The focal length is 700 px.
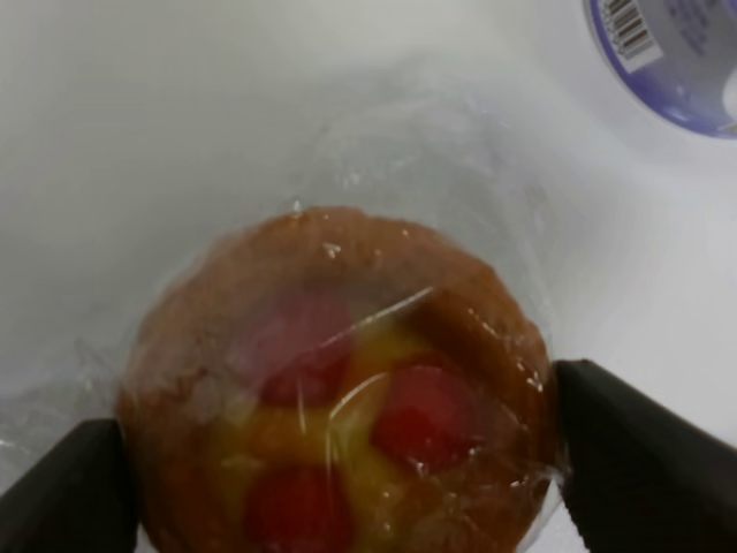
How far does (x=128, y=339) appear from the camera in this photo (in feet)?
0.473

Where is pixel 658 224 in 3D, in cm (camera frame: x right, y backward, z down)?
(6.3, -15.5, -1.2)

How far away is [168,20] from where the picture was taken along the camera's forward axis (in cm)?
14.6

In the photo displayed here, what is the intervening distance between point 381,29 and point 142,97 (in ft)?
0.171

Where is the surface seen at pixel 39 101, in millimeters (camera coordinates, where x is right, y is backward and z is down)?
(-67, -143, -36)

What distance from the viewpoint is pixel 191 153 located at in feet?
0.479

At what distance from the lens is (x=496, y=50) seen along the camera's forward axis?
0.152 m

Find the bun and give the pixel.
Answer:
(335, 403)

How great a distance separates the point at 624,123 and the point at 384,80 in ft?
0.175

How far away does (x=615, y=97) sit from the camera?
0.154 meters

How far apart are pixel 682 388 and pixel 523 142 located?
0.064 m

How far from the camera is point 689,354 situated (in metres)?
0.155

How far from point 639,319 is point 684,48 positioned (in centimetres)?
5.7

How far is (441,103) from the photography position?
0.151 metres

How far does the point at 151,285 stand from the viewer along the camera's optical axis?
0.144 m

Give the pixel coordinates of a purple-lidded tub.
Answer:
(674, 52)
